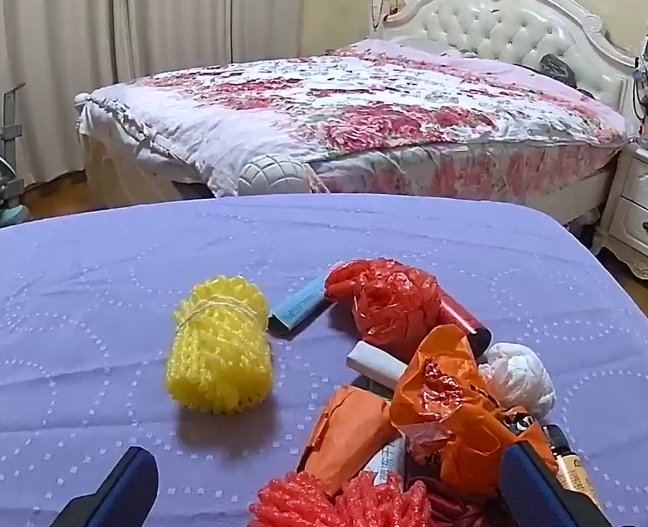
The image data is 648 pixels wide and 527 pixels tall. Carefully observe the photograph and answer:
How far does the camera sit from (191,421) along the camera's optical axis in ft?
0.618

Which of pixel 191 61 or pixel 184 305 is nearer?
pixel 184 305

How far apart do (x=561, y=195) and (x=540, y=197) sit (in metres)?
0.186

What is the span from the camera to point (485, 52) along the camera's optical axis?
205.4 centimetres

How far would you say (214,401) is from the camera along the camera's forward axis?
0.178m

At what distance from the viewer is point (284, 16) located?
109.38 inches

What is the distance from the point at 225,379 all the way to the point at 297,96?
88.6 centimetres

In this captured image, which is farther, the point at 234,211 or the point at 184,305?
the point at 234,211

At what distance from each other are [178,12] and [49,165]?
50.12 inches

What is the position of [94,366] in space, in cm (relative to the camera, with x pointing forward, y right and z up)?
(21.8, -13.7, -5.6)

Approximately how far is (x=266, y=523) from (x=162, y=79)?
1688mm

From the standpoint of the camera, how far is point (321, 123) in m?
0.636

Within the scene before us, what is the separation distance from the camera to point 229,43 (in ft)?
8.606

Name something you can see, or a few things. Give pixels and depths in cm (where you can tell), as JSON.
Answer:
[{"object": "red crumpled bag", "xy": [387, 298], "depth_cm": 21.6}, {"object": "yellow foam net", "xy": [219, 353]}, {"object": "orange plastic bag", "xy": [452, 415], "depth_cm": 13.3}, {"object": "purple-covered table", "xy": [14, 353], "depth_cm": 22.4}, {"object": "bed", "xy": [356, 113], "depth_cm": 73.0}, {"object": "white wad", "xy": [521, 381], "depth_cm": 16.6}]

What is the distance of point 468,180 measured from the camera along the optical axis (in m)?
0.808

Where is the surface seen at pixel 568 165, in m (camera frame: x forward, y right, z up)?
(1.094, 0.724, 0.324)

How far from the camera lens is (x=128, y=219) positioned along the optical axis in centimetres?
38.8

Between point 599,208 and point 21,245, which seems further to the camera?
point 599,208
